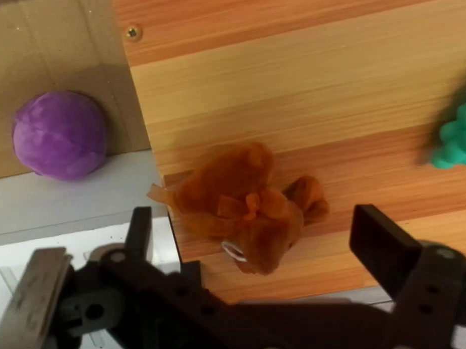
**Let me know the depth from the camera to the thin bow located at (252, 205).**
0.177 metres.

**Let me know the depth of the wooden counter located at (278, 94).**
0.184 metres.

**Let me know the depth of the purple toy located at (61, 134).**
0.247 metres.

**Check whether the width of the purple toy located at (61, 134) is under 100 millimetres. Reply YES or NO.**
YES.

